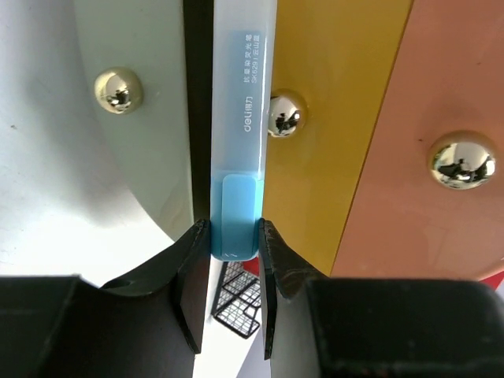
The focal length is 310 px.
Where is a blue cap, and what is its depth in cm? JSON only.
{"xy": [237, 196], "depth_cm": 13.1}
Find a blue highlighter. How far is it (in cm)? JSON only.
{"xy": [244, 24], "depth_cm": 11.0}
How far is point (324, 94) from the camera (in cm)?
13.4
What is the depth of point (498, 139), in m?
0.112
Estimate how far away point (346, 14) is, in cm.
11.5
